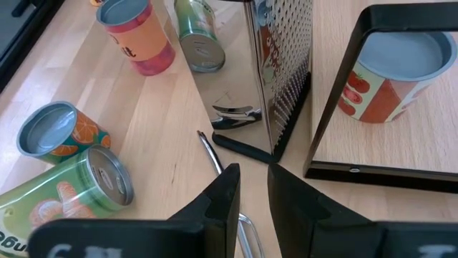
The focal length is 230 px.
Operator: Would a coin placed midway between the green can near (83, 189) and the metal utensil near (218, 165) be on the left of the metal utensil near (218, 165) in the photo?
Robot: yes
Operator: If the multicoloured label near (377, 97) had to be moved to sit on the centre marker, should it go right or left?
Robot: left
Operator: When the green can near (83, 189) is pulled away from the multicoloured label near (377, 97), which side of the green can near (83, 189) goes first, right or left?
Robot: left
